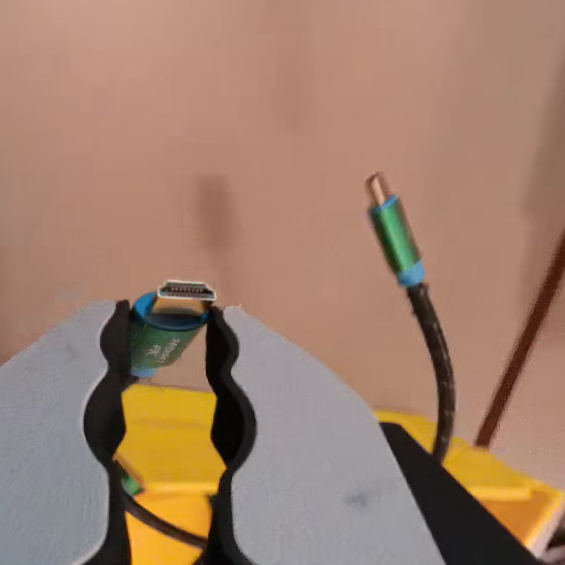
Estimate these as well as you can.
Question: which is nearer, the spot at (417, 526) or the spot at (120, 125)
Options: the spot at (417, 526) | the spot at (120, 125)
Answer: the spot at (417, 526)

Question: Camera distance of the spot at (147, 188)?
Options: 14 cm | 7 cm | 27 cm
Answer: 27 cm

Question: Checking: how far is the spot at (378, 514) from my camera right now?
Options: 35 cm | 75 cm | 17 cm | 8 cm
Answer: 8 cm

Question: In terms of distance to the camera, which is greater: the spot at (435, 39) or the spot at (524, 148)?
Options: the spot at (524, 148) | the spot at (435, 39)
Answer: the spot at (524, 148)

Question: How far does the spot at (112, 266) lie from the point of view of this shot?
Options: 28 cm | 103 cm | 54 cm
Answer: 28 cm

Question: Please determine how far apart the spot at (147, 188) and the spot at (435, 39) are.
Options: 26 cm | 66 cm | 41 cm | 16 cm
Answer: 16 cm

